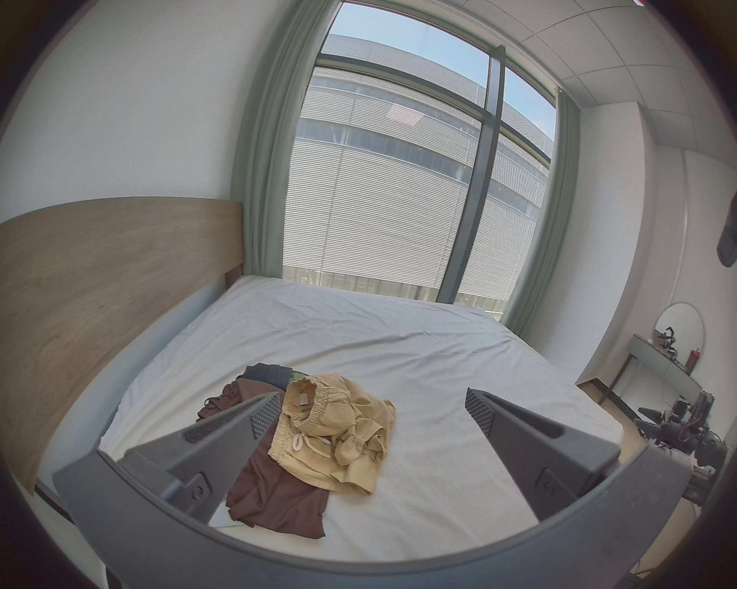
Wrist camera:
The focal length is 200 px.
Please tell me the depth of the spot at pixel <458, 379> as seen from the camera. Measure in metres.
0.718
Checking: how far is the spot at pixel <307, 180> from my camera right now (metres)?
1.211
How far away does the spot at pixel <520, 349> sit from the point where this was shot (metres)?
1.058
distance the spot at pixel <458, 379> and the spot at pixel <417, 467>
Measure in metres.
0.425
